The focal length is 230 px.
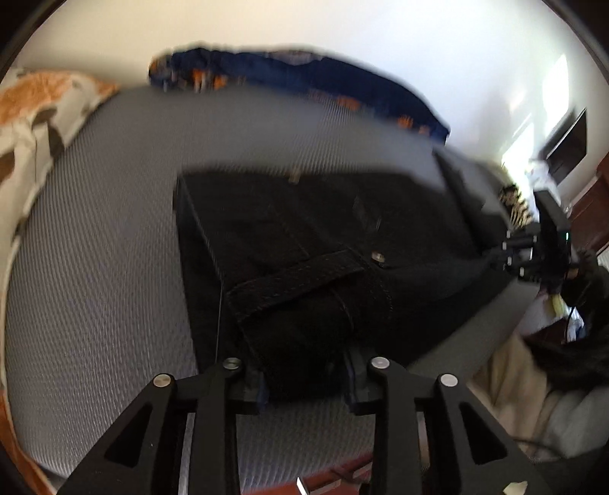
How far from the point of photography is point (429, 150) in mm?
557

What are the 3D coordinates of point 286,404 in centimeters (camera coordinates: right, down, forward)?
(-1.4, 11.1, 15.7)

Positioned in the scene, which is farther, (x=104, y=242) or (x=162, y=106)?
(x=162, y=106)

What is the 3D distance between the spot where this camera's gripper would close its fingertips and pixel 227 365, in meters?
0.06

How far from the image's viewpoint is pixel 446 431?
46 millimetres

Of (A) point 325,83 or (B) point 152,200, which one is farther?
(A) point 325,83

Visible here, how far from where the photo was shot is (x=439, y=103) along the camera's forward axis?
0.56 m

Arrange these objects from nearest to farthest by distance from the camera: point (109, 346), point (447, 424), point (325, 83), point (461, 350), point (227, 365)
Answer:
point (447, 424), point (227, 365), point (109, 346), point (461, 350), point (325, 83)

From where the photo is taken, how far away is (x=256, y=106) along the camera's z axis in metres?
0.36

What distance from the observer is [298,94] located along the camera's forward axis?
0.43 metres

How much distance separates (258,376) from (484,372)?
365 millimetres

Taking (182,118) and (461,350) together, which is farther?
(182,118)

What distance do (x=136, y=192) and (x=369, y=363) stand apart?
0.26 meters

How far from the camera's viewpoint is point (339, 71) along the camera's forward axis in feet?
1.28

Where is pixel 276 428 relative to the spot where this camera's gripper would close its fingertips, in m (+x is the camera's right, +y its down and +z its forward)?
(-0.021, 0.093, 0.015)

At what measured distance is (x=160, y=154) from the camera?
236 mm

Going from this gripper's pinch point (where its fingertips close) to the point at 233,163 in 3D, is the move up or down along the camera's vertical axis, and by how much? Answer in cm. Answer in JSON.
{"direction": "up", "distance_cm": 15.3}

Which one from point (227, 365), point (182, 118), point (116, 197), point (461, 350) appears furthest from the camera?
point (182, 118)

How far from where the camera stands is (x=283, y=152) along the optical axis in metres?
0.31

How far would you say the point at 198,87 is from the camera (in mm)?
331

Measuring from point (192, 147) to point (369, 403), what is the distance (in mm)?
318

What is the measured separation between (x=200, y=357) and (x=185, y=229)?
0.11 m

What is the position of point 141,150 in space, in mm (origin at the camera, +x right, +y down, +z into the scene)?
(-211, -140, 228)

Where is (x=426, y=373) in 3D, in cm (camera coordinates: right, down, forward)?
(13.2, 12.3, 21.1)

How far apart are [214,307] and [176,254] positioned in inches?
2.46

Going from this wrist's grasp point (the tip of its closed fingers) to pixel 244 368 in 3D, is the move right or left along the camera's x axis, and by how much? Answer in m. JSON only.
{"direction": "left", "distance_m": 0.023}

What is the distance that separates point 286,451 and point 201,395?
5.01 inches
